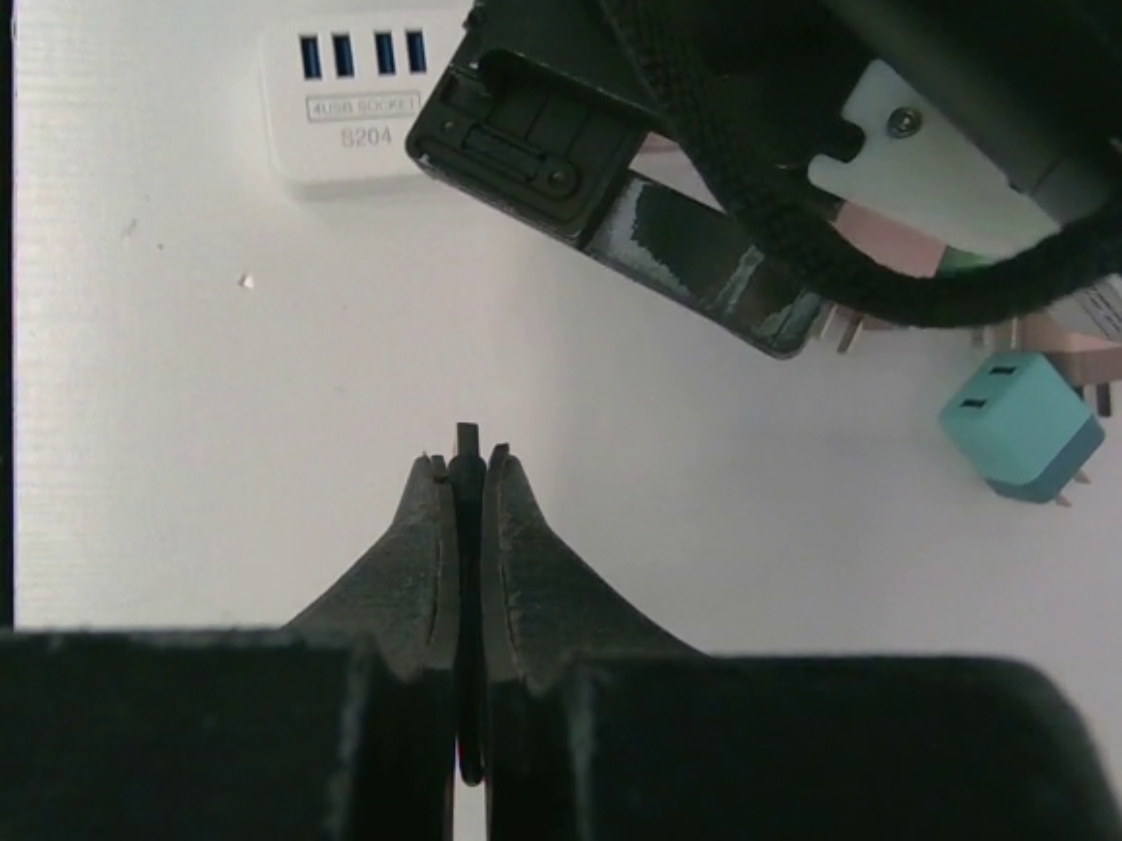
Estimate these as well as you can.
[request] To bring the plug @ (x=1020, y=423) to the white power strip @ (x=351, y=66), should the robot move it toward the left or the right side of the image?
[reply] left
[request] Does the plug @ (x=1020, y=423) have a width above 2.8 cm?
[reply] yes
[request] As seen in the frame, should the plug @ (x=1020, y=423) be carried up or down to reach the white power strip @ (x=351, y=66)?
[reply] up
